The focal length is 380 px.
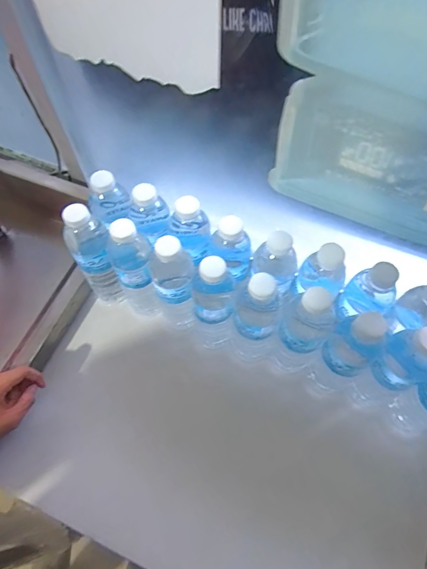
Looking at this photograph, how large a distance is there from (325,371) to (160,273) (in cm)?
28.7

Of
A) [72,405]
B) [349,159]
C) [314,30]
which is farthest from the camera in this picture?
[72,405]

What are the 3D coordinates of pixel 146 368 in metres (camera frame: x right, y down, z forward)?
(-0.108, 0.135, 0.614)

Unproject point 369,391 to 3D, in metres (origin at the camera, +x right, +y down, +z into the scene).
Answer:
(0.228, 0.156, 0.560)

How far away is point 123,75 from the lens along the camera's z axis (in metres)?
0.427

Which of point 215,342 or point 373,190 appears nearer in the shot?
point 373,190

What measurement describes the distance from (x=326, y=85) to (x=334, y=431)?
0.447 meters

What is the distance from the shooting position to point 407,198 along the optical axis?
0.399 metres

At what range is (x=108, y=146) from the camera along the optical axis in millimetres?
513

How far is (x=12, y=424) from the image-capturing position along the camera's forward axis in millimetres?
501

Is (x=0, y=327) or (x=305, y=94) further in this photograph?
(x=0, y=327)

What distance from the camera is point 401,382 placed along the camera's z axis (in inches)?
17.82

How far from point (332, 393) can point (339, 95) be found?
40.3 cm

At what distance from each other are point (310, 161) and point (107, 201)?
315mm

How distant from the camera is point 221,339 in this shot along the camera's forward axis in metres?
0.612

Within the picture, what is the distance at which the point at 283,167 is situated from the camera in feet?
1.441

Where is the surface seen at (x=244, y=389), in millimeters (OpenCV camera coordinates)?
(48, 163, 596)

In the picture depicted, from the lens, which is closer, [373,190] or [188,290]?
[373,190]

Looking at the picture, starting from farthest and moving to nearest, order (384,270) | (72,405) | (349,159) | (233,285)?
1. (72,405)
2. (233,285)
3. (384,270)
4. (349,159)

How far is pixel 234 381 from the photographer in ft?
1.974

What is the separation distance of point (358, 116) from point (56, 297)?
490 millimetres

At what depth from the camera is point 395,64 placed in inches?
12.10

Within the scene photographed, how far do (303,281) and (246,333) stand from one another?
9.8 cm
